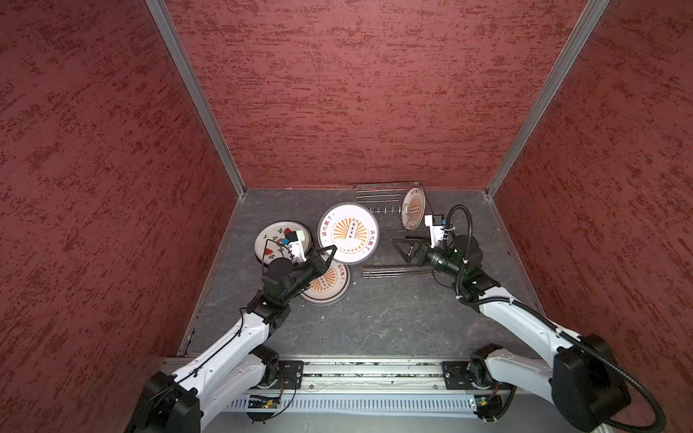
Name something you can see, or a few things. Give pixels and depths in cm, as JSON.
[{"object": "aluminium base rail", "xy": [319, 376], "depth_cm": 76.3}]
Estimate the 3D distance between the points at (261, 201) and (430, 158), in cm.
78.2
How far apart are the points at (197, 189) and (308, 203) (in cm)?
43.8
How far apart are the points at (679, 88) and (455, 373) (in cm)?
85.1
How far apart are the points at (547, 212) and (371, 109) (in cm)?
72.8
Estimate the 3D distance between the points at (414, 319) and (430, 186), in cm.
66.3
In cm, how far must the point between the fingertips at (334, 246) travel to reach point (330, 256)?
3.9
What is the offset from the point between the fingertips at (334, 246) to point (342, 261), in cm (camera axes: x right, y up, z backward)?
2.4, -3.8, 1.8
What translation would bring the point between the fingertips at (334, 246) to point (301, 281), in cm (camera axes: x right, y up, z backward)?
-7.6, -7.7, 10.1
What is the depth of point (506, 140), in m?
1.08
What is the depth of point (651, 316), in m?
0.59
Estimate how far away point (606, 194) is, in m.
0.71
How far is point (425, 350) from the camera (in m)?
0.80
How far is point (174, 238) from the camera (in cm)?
81.4
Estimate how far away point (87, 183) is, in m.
0.55
